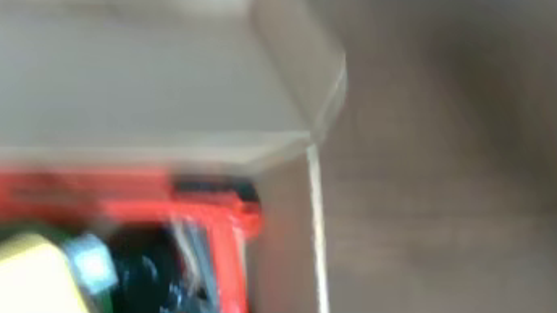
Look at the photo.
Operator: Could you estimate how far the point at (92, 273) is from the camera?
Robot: Looks like 19.6 cm.
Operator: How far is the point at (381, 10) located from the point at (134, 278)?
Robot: Just about 24.7 cm.
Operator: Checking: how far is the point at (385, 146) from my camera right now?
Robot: 36.3 cm, roughly.
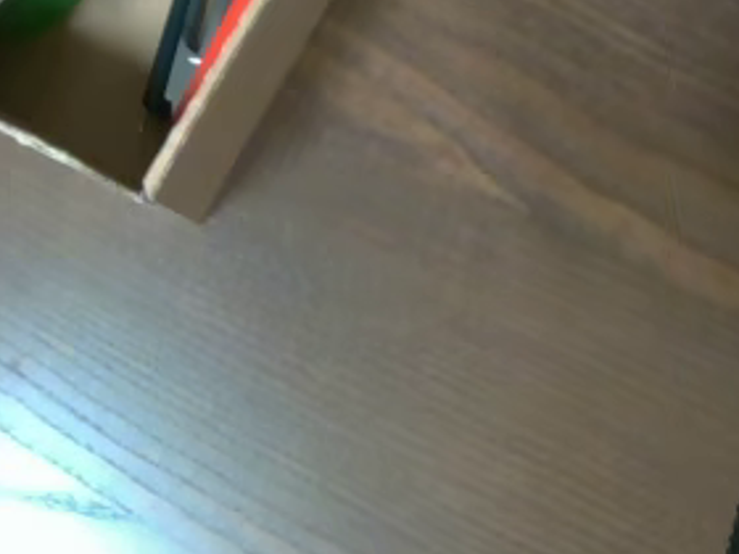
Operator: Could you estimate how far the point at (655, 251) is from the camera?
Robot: Looks like 35.3 cm.
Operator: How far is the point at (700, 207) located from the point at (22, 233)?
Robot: Just about 27.6 cm.
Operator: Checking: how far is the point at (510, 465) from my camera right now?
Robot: 34.8 cm, roughly.
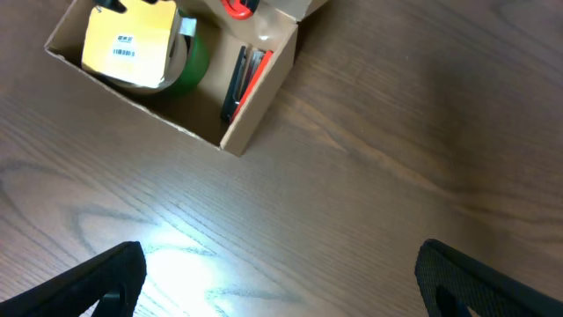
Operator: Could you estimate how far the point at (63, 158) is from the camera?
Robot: Looks like 35.0 cm.
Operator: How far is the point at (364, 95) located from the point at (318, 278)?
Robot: Just about 22.8 cm.
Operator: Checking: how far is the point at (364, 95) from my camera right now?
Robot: 35.4 cm, roughly.
